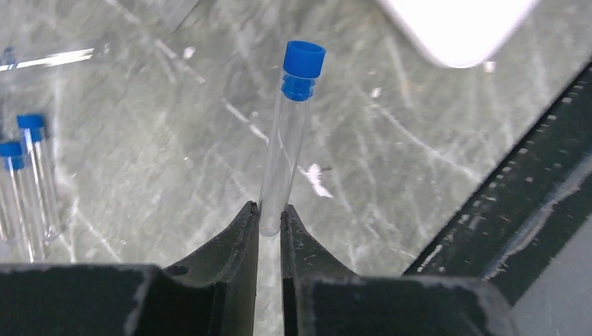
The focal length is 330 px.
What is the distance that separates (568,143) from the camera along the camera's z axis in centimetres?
31.8

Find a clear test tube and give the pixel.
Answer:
(285, 149)

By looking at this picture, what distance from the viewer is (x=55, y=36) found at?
203 mm

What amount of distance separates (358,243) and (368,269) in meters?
0.028

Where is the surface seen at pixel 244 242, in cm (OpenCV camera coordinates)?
(-1.5, 2.2, 9.7)

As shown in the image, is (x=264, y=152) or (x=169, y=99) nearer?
(x=169, y=99)

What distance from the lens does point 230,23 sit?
0.748 feet

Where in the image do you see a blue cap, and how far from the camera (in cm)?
(303, 59), 10.4 cm

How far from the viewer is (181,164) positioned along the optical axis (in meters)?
0.237

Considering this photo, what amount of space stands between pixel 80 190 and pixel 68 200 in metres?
0.010

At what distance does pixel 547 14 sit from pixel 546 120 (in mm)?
91

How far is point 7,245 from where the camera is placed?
216 mm

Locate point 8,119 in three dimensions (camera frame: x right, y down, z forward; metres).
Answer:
(-0.184, -0.031, 0.204)

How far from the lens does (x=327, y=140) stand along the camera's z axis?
0.857ft

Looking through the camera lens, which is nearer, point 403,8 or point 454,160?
point 403,8

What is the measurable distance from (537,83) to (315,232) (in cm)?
23.9

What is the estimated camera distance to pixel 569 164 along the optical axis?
0.322 m

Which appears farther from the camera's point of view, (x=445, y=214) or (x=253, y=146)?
(x=445, y=214)

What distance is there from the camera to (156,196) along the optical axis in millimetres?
236
